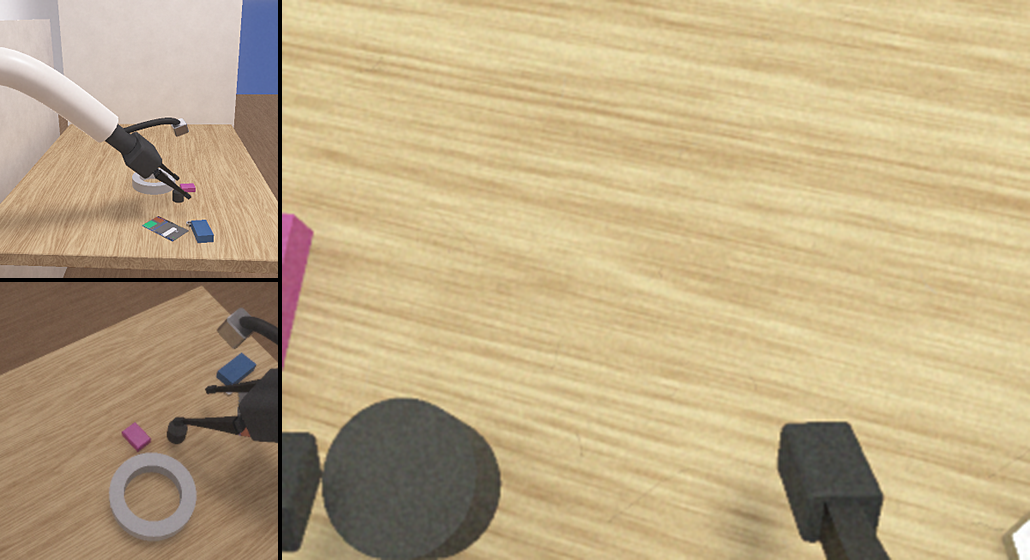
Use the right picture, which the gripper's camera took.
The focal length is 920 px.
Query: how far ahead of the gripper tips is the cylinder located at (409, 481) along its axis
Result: 0.7 in.
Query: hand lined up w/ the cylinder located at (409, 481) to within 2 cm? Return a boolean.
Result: False
